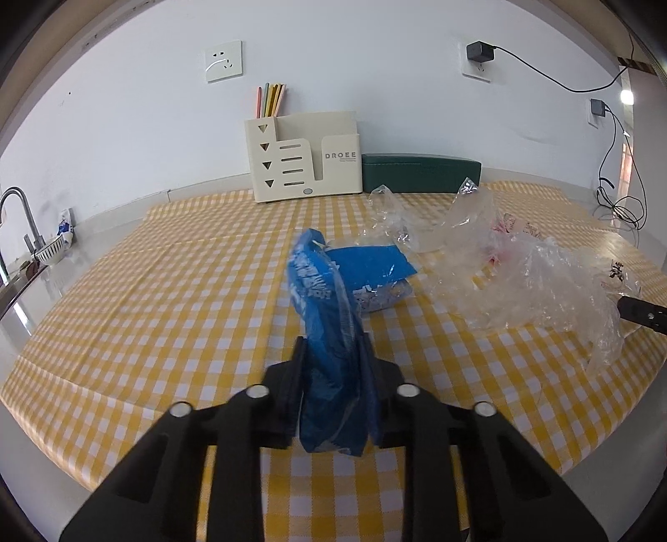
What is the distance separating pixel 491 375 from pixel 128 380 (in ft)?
0.88

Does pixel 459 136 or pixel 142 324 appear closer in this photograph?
pixel 142 324

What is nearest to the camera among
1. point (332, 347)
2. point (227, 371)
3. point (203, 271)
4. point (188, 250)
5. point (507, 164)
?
point (332, 347)

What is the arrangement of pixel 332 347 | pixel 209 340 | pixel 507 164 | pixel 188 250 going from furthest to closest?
pixel 507 164 → pixel 188 250 → pixel 209 340 → pixel 332 347

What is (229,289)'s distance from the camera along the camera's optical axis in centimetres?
24.4

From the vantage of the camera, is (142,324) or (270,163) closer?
(142,324)

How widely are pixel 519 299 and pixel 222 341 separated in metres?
0.27

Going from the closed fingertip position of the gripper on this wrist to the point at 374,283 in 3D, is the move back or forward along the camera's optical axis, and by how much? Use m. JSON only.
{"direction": "forward", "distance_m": 0.059}

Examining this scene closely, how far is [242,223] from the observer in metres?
0.40

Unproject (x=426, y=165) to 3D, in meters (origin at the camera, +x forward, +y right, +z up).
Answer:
(0.457, 0.186, 0.224)

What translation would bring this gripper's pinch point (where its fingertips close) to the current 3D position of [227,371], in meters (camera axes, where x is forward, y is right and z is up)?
(0.028, -0.073, -0.030)

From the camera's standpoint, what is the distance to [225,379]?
0.15 meters

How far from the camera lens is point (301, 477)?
0.10 meters

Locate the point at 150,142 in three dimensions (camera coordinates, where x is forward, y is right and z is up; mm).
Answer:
(456, -460, 340)

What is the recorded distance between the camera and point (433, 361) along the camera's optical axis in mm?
156

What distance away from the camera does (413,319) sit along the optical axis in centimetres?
19.3

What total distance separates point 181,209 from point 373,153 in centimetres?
46.3

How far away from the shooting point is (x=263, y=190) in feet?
1.51

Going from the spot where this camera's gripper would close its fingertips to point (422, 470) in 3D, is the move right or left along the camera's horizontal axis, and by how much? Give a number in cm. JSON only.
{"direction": "right", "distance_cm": 2.2}

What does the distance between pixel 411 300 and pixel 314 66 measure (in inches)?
20.58

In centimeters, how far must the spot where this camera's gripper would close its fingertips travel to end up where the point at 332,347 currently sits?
2.5

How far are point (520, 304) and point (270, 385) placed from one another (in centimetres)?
22.2

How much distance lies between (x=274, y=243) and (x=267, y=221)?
8.8 centimetres

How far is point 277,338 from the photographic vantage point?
0.18 metres

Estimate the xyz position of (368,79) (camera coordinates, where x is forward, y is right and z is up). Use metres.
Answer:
(0.434, 0.076, 0.434)

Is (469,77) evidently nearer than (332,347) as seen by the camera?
No

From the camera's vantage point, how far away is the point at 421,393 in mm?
74
